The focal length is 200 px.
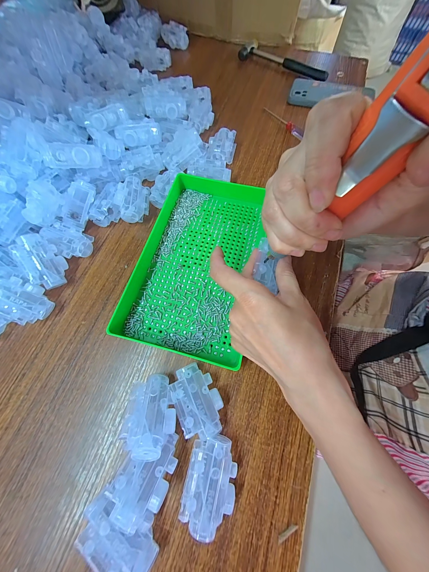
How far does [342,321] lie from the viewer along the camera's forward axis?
0.331 metres

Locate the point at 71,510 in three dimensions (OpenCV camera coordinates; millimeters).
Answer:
(-136, 213, 192)

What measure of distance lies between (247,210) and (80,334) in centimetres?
28.6

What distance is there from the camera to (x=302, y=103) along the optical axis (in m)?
0.409

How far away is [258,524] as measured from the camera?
188 mm

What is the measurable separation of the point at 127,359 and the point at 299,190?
0.810ft

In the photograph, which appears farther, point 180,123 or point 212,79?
point 212,79

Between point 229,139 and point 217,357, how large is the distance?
35.0 centimetres

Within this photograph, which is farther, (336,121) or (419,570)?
(419,570)

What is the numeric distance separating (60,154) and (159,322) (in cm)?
25.1

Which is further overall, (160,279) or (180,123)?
(180,123)

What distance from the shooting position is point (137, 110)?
0.361 metres

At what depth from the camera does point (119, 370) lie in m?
0.242

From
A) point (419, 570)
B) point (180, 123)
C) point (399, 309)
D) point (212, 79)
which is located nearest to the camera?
point (419, 570)

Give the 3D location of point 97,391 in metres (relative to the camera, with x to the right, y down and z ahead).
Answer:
(-0.135, 0.121, 0.233)

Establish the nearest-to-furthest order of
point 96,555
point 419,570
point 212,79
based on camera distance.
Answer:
point 419,570, point 96,555, point 212,79

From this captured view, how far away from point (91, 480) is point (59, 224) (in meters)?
0.306

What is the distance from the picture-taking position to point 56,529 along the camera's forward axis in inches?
7.35

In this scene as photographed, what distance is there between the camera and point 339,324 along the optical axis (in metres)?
0.332

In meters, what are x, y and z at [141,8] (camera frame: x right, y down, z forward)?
(-0.171, -0.654, 0.478)

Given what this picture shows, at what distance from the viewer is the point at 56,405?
22.7 centimetres

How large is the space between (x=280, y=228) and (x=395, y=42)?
7.393 ft

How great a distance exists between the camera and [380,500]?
137mm
